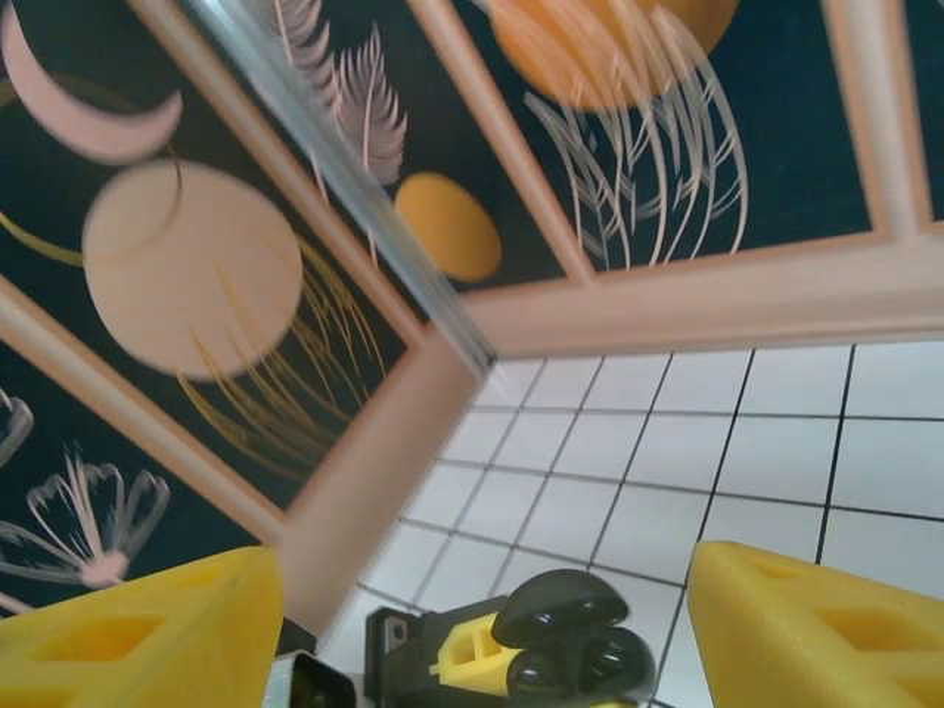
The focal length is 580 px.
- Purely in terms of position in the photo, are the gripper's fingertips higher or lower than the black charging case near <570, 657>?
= higher
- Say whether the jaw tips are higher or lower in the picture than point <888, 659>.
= higher
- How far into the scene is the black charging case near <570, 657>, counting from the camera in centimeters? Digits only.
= 19.0
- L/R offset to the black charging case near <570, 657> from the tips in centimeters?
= right by 3.0
